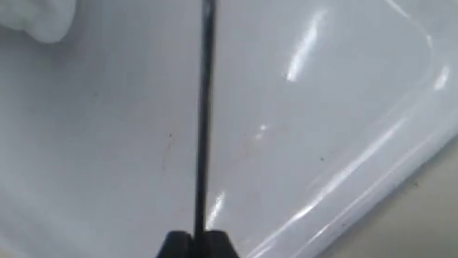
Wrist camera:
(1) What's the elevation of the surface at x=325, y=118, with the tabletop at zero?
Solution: 0.0 cm
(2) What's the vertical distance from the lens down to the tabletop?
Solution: 17.4 cm
